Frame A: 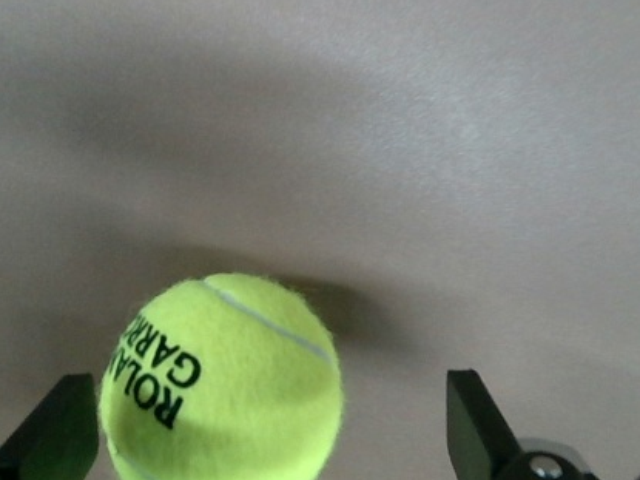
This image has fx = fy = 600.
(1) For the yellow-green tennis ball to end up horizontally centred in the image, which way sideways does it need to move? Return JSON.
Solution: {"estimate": "right"}
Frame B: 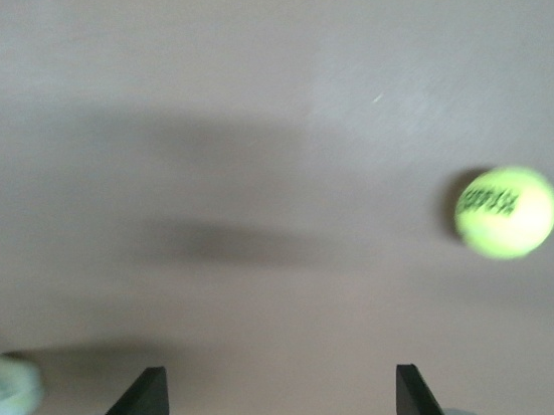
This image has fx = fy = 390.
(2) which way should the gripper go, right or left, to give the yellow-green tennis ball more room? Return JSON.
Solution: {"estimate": "left"}
